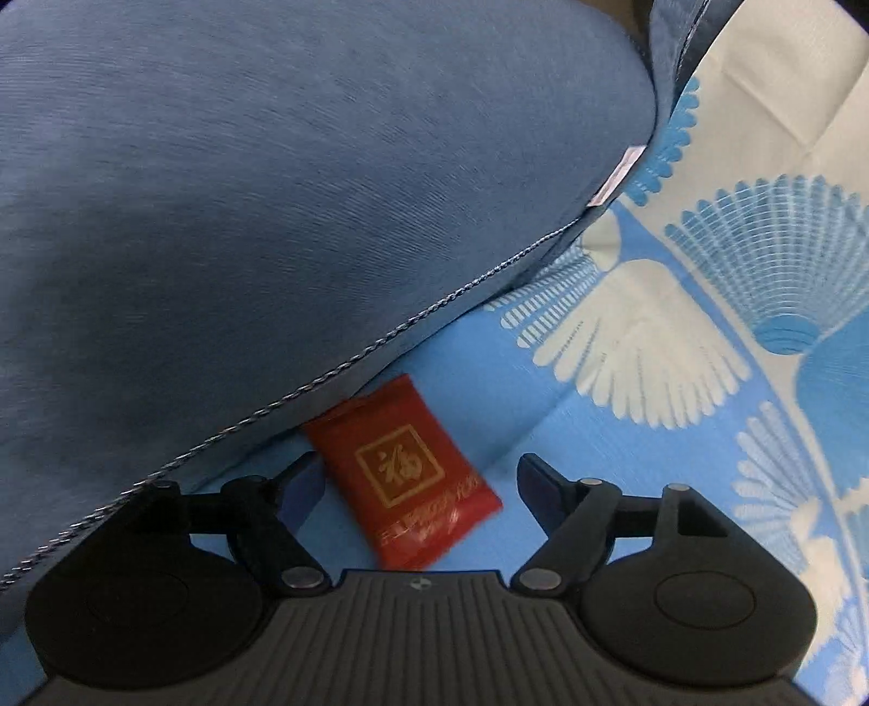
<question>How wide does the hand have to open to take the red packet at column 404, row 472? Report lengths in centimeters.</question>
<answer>5.2 cm.</answer>
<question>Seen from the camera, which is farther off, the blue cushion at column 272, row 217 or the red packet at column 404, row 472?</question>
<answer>The red packet.</answer>
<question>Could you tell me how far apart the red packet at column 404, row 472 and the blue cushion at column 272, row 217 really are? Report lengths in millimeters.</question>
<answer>116 mm.</answer>
